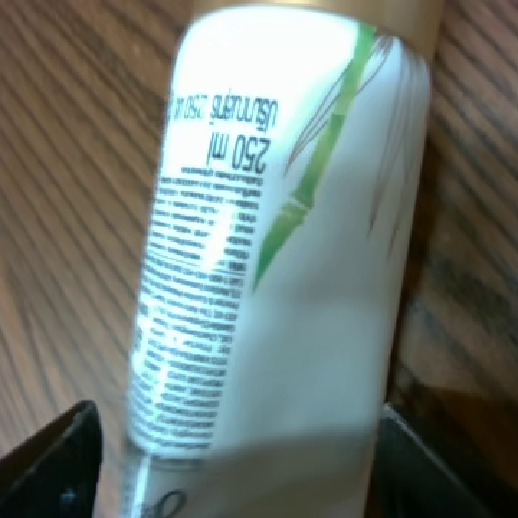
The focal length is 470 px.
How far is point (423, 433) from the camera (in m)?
0.078
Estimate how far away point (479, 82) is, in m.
0.102
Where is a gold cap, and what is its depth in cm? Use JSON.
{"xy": [410, 26], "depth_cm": 10.5}
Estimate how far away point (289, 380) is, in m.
0.078
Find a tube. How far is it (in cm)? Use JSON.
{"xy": [300, 105], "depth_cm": 7.2}
